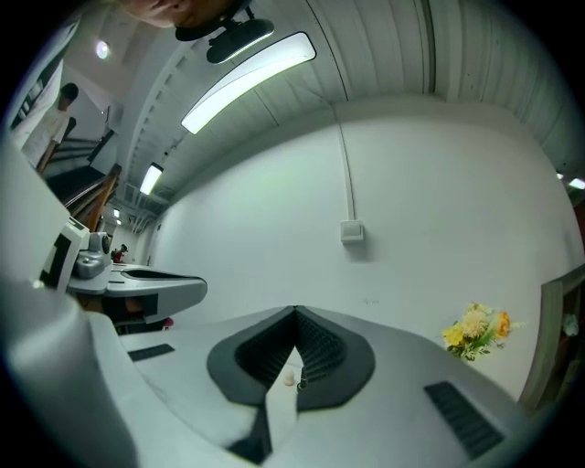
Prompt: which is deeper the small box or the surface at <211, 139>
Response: the surface at <211, 139>

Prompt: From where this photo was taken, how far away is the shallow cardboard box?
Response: shallow cardboard box not visible

